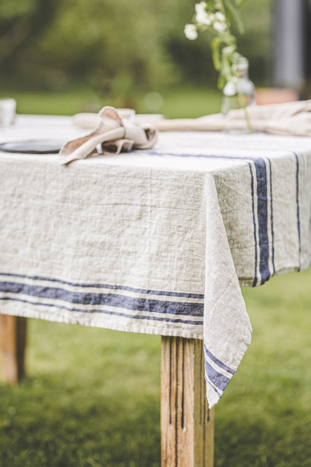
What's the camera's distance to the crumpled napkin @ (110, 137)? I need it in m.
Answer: 1.50
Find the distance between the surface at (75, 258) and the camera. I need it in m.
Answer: 1.44
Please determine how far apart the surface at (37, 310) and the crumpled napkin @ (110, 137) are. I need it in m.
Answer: 0.36
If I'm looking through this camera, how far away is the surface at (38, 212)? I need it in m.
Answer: 1.47
